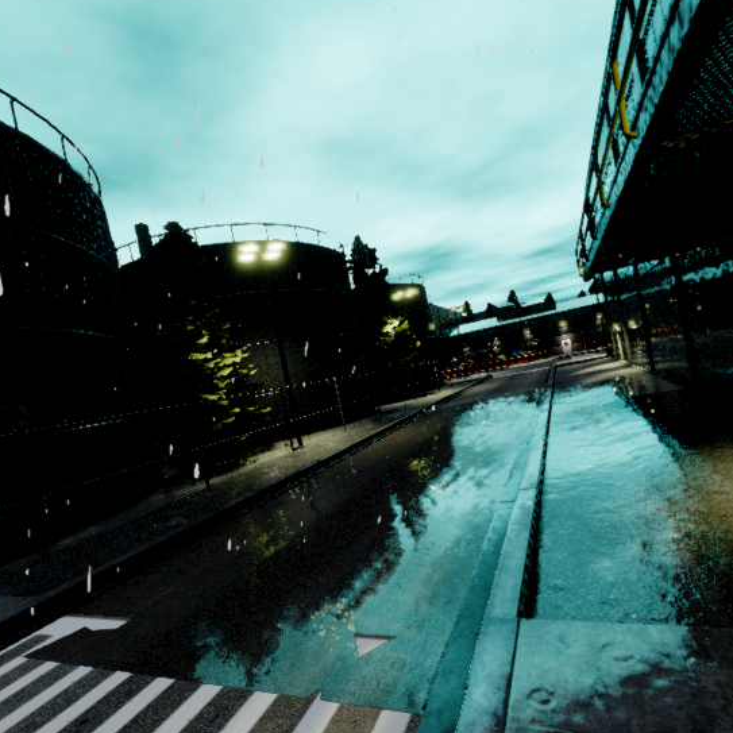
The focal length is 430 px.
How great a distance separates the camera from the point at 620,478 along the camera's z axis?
28.2 feet

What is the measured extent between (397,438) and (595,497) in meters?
11.4

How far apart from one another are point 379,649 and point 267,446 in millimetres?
20464

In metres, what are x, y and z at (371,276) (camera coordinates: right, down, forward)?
(0.56, -8.44, 41.82)

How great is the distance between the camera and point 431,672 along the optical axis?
3927 millimetres

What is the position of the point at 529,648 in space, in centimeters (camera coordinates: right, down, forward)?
(143, 248, 361)

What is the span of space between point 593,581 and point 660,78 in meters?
5.53

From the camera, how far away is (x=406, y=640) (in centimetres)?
450

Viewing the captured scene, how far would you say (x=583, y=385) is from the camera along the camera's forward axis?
25994 mm

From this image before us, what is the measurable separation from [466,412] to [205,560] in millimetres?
17288

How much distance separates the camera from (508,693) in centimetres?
315

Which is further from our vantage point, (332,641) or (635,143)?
(635,143)

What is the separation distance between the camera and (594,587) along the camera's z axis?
200 inches

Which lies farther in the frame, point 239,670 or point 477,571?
point 477,571

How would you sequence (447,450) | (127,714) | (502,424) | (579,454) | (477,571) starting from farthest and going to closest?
(502,424), (447,450), (579,454), (477,571), (127,714)

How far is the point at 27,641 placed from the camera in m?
6.31

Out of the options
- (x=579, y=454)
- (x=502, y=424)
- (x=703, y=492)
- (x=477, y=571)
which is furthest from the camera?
(x=502, y=424)

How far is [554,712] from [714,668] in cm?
125

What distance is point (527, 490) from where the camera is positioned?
303 inches

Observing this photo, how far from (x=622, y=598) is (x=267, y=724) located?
4.02m

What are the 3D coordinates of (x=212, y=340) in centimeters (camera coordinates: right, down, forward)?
(-807, -125, 2303)

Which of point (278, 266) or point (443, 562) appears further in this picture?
point (278, 266)

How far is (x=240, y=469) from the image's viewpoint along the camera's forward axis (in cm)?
1828
